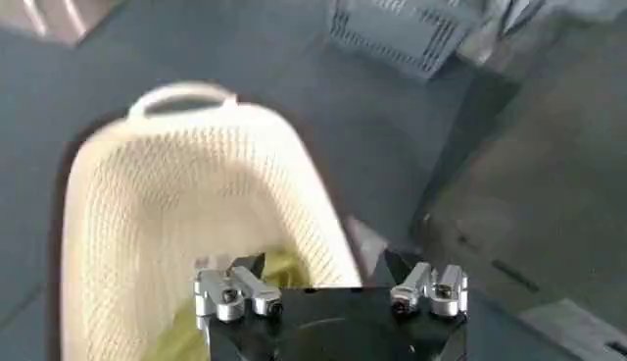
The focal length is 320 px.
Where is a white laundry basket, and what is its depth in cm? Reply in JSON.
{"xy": [194, 184], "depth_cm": 58.8}
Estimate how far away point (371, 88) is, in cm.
91.0
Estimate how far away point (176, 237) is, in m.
0.55
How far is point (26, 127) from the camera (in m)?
0.68
